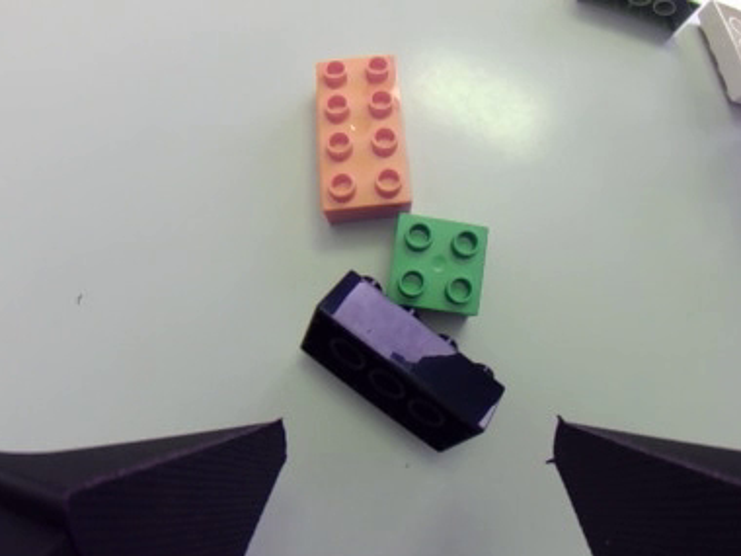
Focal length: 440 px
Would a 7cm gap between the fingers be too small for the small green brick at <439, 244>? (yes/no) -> No.
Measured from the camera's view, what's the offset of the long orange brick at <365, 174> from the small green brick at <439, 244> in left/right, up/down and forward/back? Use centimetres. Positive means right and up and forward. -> (-2.6, 2.5, 0.0)
